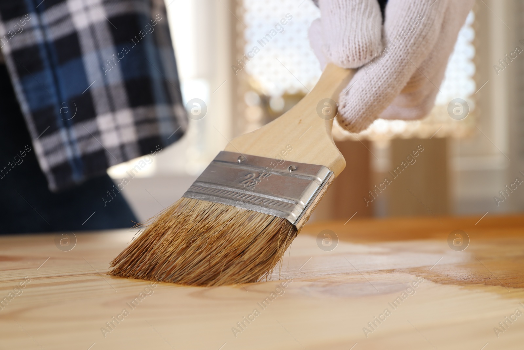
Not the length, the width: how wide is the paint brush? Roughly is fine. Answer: Roughly 2 in
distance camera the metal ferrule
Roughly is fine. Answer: Roughly 13 in
